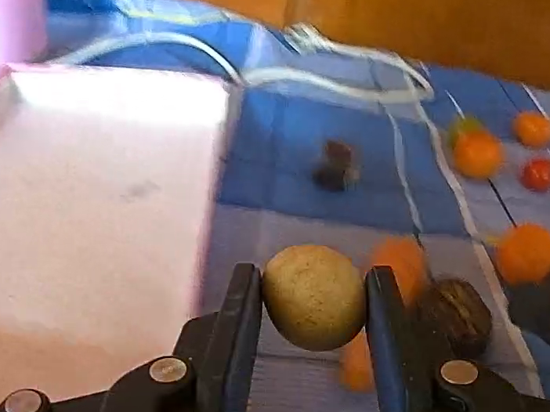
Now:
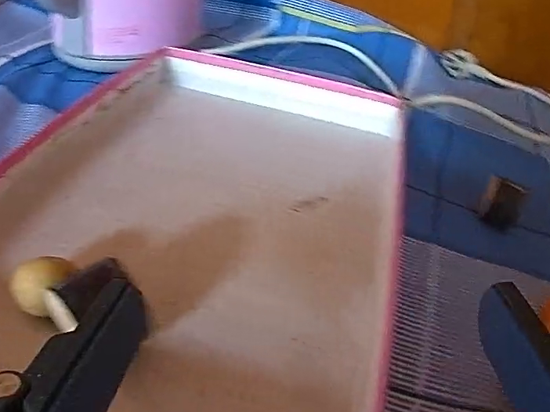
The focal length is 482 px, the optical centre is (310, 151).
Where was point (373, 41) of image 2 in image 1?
[212, 29]
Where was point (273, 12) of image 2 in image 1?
[118, 16]
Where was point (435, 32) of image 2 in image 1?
[275, 11]
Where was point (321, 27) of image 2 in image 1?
[163, 24]
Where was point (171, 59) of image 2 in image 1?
[14, 76]
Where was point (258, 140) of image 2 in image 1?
[96, 140]
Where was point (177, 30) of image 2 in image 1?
[20, 49]
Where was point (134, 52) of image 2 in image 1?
out of view
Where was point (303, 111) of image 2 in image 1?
[139, 107]
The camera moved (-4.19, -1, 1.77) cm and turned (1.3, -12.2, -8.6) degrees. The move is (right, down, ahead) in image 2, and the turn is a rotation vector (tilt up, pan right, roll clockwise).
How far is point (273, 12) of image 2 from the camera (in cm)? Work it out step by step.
Same point in image 1: (118, 16)
Lens distortion: too large to triangulate
Depth by eye ≈ 52.7 cm
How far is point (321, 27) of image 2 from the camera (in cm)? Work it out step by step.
Same point in image 1: (163, 24)
Lens distortion: too large to triangulate
Depth by eye ≈ 52.2 cm
